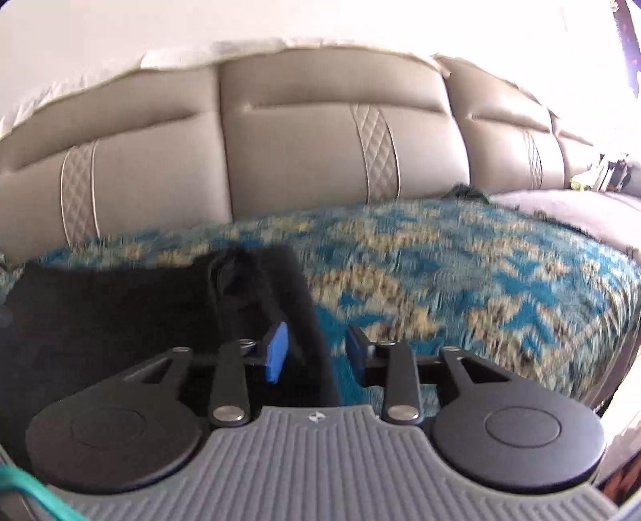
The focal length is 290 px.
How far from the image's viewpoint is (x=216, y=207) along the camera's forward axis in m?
0.586

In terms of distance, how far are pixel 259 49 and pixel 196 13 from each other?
0.244 m

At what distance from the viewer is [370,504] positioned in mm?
34

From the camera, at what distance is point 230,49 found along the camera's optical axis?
1.945ft

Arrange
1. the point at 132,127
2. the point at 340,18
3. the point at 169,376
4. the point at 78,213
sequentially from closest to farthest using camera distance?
the point at 169,376 < the point at 78,213 < the point at 132,127 < the point at 340,18

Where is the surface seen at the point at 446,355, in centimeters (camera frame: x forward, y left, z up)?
(8.4, -4.0, -3.1)

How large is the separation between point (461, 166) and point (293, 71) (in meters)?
0.510

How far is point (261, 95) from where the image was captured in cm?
62.0

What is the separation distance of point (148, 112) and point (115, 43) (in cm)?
29.3

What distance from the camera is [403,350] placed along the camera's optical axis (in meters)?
0.089

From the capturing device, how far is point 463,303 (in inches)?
8.68

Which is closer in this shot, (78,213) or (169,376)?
(169,376)

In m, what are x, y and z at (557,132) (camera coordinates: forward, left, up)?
(0.901, -1.032, 0.534)

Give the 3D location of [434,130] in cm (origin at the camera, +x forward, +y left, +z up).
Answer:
(71.6, -31.3, 33.6)

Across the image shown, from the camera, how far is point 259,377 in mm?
86

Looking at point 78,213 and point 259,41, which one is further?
point 259,41

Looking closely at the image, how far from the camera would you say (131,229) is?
520 millimetres

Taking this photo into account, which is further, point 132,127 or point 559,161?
point 559,161

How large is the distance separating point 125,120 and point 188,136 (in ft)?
0.550

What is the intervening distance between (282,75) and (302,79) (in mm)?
48

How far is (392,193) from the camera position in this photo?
2.213 ft

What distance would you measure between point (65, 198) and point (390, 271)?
2.094ft

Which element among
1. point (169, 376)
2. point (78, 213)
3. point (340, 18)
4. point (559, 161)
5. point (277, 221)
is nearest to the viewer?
point (169, 376)
